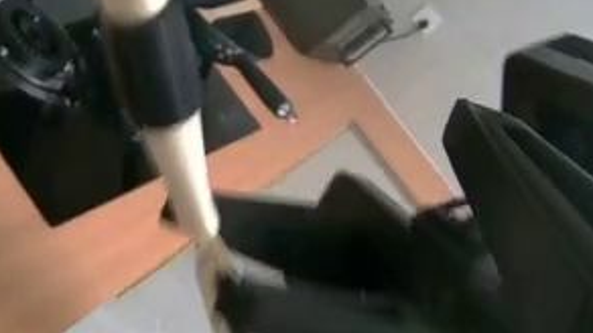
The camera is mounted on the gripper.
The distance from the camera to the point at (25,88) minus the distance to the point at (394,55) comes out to -1.40m.
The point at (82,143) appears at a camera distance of 0.75m.
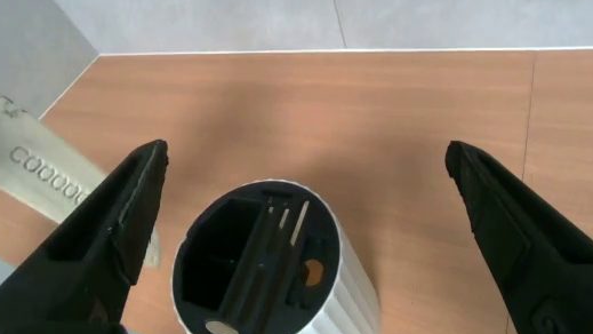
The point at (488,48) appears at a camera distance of 0.64m.
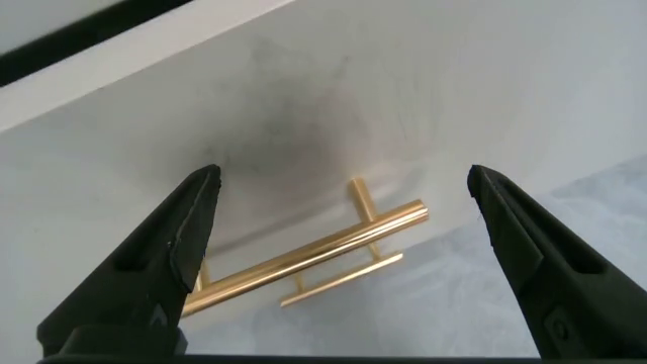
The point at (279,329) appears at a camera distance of 0.61m.
